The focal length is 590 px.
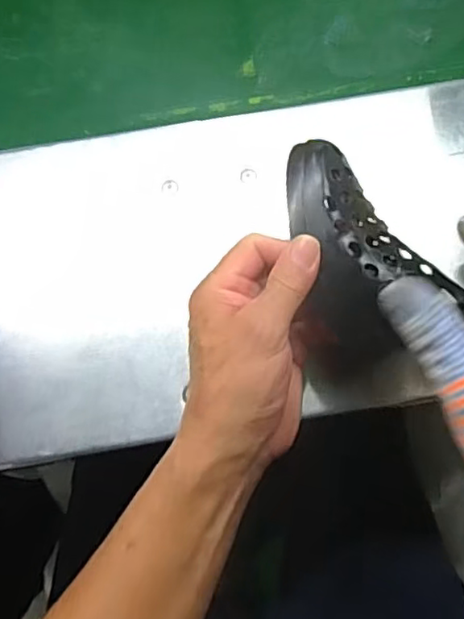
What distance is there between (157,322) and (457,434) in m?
0.21

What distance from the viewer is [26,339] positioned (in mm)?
427

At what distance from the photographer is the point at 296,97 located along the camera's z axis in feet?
1.63

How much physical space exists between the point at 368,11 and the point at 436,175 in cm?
18.7

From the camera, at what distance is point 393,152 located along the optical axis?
0.45 metres

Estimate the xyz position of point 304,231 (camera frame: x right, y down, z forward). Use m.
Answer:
(0.043, -0.049, 0.353)

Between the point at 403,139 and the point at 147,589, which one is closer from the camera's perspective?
the point at 147,589

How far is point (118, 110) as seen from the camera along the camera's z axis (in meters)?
0.50

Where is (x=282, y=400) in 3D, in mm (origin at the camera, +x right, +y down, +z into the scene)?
(26, 45, 333)

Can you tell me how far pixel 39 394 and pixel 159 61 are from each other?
306mm

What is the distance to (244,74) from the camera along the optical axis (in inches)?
19.90

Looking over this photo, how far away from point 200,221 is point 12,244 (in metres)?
0.14

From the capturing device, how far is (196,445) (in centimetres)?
32.5

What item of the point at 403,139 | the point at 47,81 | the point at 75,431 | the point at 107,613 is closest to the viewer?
the point at 107,613

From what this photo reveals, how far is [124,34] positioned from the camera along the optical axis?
52.3cm

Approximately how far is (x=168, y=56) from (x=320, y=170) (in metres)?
0.24

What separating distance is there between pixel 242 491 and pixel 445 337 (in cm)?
13.3

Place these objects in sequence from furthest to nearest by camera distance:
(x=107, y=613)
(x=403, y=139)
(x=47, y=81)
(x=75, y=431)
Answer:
(x=47, y=81), (x=403, y=139), (x=75, y=431), (x=107, y=613)

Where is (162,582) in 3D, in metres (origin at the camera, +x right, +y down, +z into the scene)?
(-0.035, 0.128, 0.325)

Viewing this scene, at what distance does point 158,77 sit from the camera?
511mm

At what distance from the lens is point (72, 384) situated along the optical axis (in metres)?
0.42

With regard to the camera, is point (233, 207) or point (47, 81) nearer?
point (233, 207)

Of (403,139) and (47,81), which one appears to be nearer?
(403,139)
